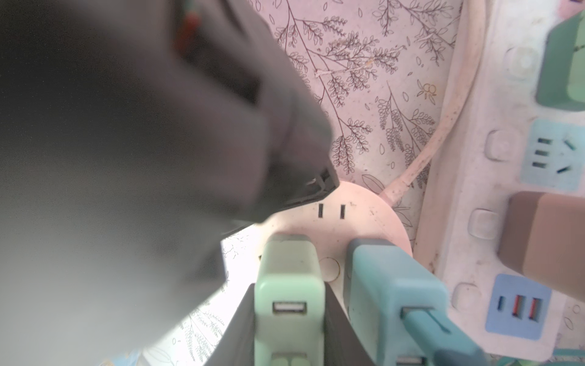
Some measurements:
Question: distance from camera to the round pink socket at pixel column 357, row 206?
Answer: 11.8 centimetres

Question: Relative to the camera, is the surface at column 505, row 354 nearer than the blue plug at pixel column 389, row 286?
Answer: No

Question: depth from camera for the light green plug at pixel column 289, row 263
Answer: 8.3 centimetres

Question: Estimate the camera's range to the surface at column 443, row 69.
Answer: 14.0 centimetres

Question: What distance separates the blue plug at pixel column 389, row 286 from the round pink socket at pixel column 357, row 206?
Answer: 4.7 centimetres

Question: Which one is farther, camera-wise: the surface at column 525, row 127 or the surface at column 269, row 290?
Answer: The surface at column 525, row 127

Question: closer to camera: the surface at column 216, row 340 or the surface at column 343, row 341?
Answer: The surface at column 343, row 341

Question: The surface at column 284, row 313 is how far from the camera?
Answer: 7.4 centimetres

